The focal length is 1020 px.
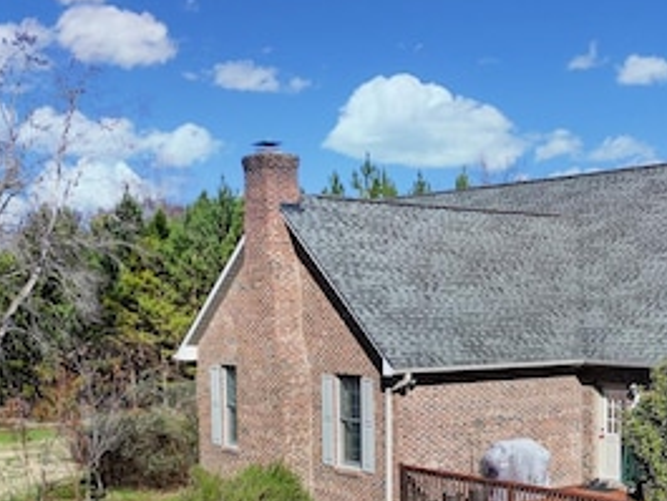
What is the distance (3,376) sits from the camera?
44.8 m

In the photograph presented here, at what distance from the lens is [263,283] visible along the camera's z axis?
19352 mm

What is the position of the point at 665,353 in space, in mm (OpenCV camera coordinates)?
(5861, 1792, 17335)

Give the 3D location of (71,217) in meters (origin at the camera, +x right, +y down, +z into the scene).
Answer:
(-11.29, -1.27, 47.29)

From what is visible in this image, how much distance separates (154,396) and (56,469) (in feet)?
9.89

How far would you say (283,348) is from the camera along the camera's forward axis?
1879cm

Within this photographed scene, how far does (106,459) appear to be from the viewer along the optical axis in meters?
23.6

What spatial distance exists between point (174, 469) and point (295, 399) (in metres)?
5.97

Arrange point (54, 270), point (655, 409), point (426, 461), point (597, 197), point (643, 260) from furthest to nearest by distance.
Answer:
point (54, 270) → point (597, 197) → point (643, 260) → point (426, 461) → point (655, 409)

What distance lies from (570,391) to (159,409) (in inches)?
420

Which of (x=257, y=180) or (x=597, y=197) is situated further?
(x=597, y=197)

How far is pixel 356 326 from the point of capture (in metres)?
17.5

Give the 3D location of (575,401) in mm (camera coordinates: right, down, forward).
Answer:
(4596, 2862, 18855)

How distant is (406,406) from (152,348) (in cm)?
2627

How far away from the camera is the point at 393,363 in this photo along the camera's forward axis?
16.4 meters

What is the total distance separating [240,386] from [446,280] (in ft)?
15.4

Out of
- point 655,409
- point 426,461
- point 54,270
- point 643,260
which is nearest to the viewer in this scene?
point 655,409

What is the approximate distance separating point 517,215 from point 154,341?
22.6 metres

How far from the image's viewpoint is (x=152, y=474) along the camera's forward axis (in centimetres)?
2334

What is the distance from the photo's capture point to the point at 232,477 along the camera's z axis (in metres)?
19.2

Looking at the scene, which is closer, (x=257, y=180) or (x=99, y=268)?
(x=257, y=180)

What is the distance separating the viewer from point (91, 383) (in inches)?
1083

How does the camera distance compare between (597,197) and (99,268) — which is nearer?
(597,197)
